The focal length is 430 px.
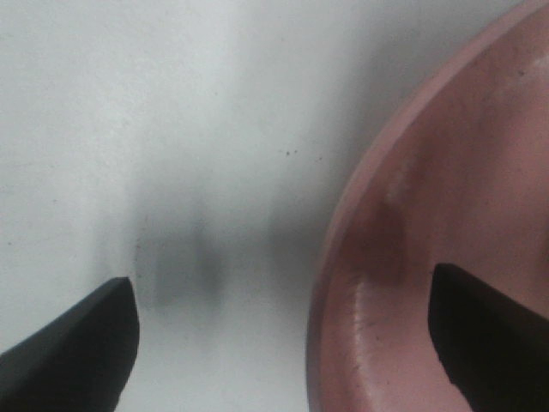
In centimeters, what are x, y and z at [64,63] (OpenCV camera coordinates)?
(-5.3, -3.2, 11.0)

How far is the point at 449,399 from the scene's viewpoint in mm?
103

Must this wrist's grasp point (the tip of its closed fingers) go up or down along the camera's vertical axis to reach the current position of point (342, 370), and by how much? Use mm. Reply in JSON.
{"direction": "down", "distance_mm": 23}

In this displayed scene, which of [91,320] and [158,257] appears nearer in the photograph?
[91,320]

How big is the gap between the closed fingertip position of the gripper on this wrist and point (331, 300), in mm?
17

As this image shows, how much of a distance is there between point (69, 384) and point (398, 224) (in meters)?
0.090

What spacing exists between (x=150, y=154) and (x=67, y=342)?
0.050 metres

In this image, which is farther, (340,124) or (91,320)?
(340,124)

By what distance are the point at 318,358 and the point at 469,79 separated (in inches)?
3.49

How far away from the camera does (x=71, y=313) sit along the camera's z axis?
0.297 ft

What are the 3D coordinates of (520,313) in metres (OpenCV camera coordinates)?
(0.053, 0.027, 0.093)

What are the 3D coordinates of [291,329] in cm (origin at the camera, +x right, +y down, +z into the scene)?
(0.5, 4.2, 12.9)

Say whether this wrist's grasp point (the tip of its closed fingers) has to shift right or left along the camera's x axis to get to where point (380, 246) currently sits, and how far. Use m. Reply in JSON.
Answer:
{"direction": "right", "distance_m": 0.030}

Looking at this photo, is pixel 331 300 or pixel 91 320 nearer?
pixel 91 320

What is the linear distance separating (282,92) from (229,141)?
0.064ft

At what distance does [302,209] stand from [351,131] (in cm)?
2.5

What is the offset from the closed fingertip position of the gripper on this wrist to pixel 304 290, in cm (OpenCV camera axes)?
(0.9, -0.2, 0.6)

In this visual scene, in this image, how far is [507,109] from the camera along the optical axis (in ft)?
0.383

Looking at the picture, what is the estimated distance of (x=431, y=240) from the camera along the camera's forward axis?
12.4cm

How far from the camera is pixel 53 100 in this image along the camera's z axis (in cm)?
11.1

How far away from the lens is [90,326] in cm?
9.6

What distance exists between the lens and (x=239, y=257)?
12.3cm

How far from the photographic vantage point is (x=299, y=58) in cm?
11.3

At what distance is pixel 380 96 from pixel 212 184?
5.2cm

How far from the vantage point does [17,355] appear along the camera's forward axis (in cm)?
7.4
